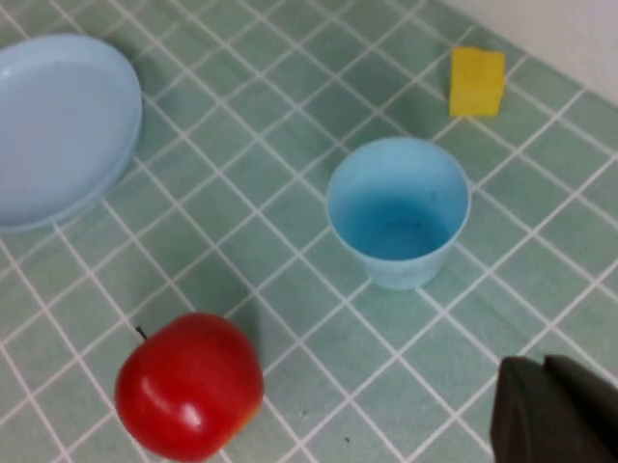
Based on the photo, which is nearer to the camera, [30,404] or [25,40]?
[30,404]

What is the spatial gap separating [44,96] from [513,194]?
390 mm

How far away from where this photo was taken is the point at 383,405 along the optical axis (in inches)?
14.37

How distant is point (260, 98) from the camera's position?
1.568 feet

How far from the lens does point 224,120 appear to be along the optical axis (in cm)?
47.4

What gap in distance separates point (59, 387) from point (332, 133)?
26.9 cm

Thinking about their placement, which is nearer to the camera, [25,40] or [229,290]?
[229,290]

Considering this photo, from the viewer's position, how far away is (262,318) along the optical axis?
0.397 metres

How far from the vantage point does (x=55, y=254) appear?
44.5cm

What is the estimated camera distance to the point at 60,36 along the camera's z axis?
1.691 feet

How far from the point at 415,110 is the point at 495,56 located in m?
0.067

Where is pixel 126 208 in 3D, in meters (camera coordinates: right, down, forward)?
(-0.134, -0.023, 0.450)

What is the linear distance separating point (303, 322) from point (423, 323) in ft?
0.260

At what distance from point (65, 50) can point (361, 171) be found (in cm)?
31.8

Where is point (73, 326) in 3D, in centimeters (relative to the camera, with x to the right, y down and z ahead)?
(-16.2, 6.3, 41.8)

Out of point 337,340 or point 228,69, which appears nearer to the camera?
point 337,340

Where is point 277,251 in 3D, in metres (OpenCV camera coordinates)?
(-0.017, 0.009, 0.418)

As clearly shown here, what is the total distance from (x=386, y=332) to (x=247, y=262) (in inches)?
4.30

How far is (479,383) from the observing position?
0.363 meters

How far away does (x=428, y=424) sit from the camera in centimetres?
35.7

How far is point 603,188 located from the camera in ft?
1.340
